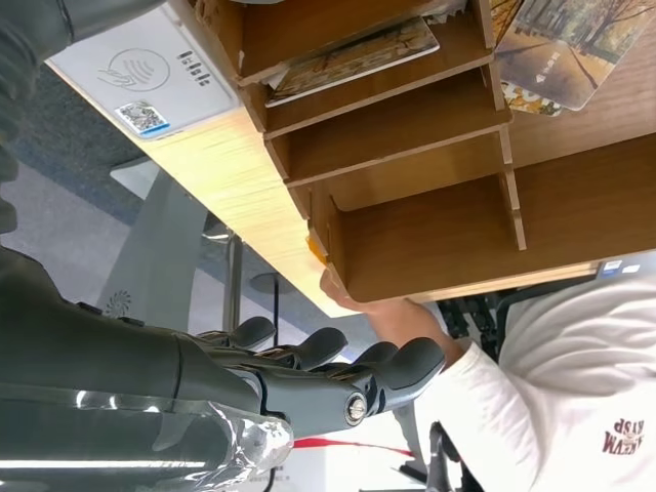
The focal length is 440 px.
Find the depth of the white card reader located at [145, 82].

24.1cm

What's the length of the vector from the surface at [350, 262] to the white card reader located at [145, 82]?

15.3cm

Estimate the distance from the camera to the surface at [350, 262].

26.0cm

